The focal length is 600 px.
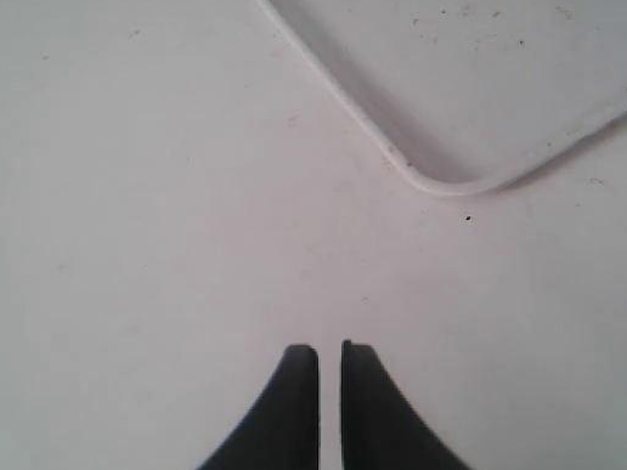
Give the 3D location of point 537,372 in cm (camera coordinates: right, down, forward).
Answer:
(9.9, 6.0, 26.5)

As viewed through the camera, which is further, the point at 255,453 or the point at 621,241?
the point at 621,241

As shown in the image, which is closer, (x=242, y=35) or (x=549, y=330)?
(x=549, y=330)

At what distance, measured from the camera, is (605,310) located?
273 mm

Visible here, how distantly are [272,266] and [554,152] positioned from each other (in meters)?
0.164

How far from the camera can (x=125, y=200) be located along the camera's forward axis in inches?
14.81

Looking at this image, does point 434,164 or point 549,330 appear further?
point 434,164

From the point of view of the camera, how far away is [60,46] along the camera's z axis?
0.481 m

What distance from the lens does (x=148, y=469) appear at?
279 millimetres

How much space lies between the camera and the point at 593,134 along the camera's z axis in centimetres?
32.4

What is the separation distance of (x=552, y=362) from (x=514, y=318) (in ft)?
0.083

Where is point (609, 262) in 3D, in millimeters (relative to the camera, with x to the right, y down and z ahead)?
(141, 13, 285)

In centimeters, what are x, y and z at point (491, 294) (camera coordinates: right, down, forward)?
(8.6, 2.9, 28.9)

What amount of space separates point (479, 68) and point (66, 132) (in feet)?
0.929

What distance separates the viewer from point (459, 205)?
320mm

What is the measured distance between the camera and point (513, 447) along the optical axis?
0.820 feet

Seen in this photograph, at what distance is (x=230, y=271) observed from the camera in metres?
0.331

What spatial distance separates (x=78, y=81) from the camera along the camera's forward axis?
452mm

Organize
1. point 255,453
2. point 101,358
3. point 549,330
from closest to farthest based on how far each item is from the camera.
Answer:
point 255,453, point 549,330, point 101,358

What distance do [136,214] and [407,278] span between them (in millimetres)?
172

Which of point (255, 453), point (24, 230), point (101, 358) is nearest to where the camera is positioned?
point (255, 453)

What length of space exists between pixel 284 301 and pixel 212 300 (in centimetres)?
4.1

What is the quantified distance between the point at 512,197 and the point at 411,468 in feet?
0.875
